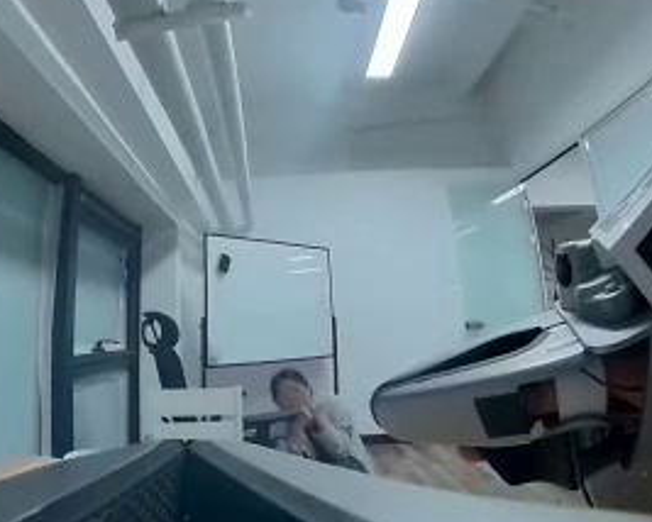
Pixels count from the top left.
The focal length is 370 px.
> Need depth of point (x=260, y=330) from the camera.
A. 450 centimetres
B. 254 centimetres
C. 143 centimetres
B.
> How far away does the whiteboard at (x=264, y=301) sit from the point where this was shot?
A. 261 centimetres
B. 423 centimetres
A.
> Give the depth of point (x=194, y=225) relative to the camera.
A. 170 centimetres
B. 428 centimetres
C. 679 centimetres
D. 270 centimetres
D.
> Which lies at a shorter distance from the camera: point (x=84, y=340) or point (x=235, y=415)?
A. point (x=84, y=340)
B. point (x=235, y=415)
B.
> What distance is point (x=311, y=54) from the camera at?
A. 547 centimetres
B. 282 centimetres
B.
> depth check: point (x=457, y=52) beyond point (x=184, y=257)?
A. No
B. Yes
B.
